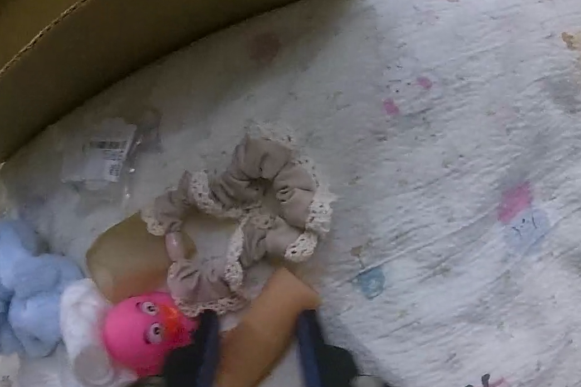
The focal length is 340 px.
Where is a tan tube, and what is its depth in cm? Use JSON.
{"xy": [260, 339], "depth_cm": 11.6}
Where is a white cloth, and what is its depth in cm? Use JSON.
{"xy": [498, 106], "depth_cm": 9.4}
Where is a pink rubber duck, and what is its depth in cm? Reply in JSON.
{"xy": [142, 327], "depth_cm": 11.6}
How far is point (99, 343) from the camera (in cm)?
11.1
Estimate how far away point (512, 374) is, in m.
0.08
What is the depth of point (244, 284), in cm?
13.1
